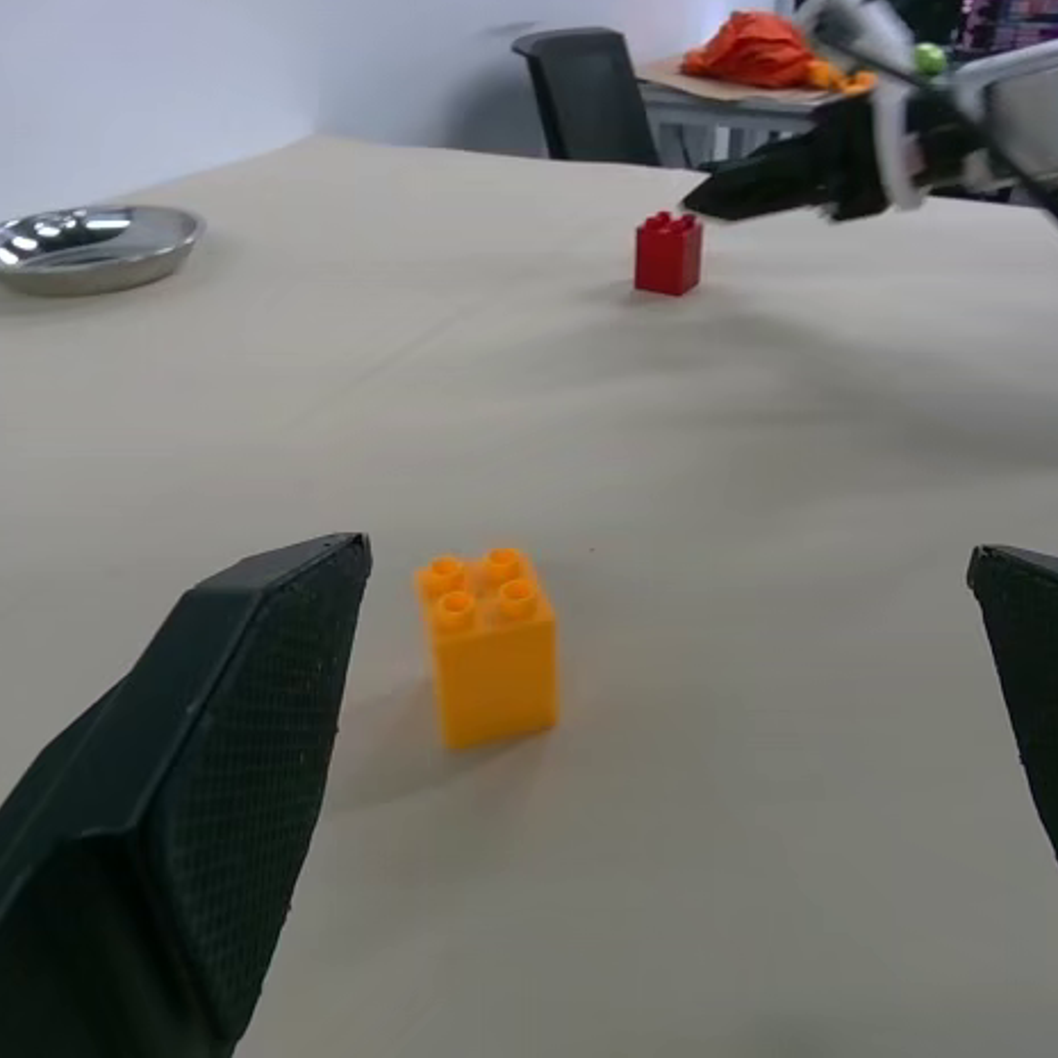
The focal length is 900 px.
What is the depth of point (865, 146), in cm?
43.0
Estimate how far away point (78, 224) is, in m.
0.589
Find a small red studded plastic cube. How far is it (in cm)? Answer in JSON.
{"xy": [667, 240], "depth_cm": 52.0}
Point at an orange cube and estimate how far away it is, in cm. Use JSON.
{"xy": [485, 608], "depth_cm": 22.4}
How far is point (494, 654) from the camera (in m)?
0.222
